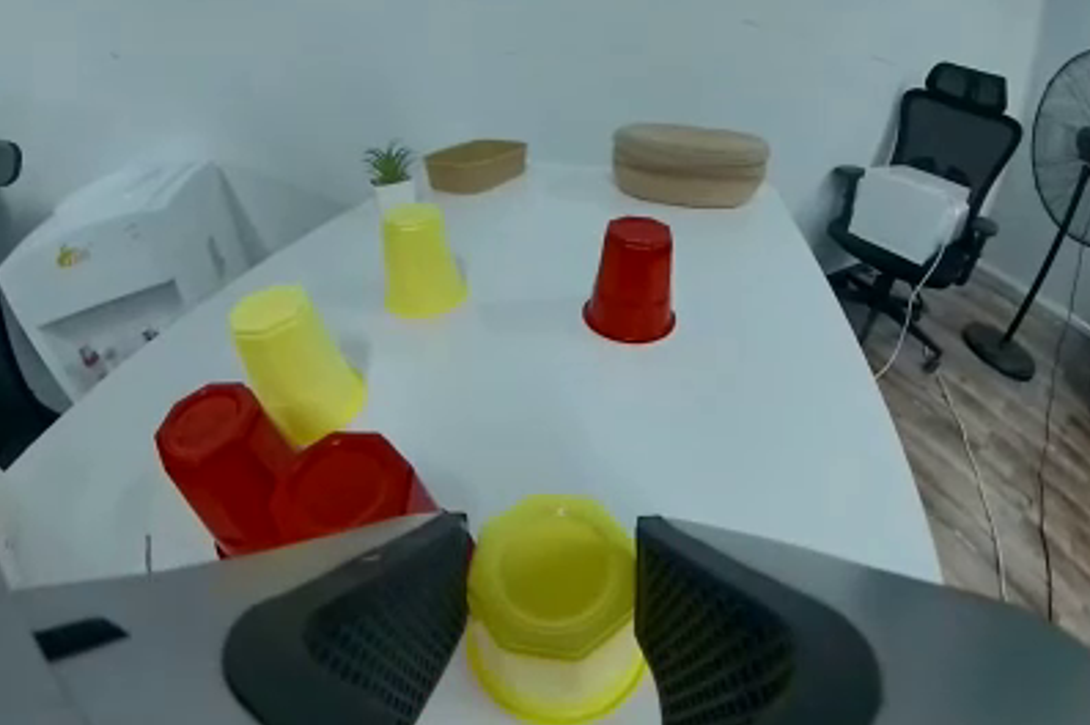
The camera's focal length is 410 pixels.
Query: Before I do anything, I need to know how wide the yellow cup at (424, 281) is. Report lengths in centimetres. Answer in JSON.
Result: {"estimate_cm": 5.5}
